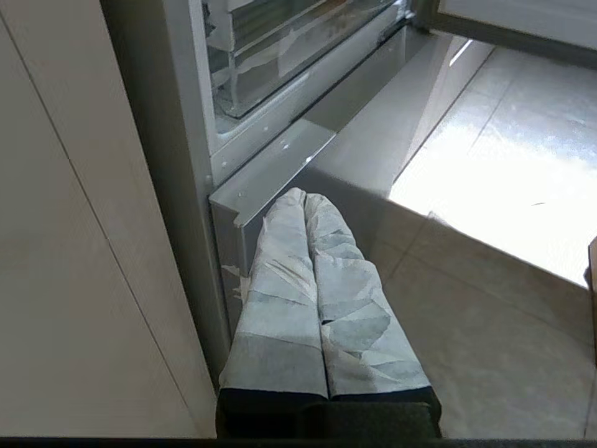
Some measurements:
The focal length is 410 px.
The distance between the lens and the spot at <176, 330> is 575mm.
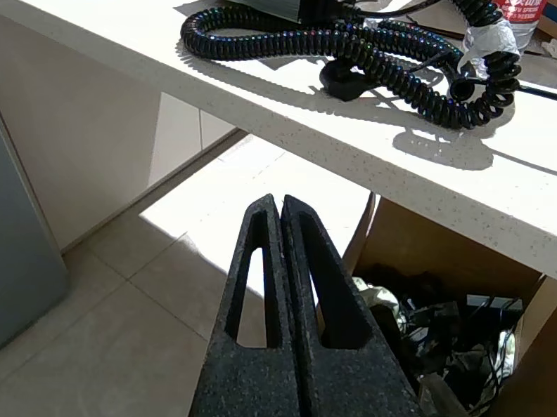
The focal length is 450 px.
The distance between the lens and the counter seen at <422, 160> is 399mm.
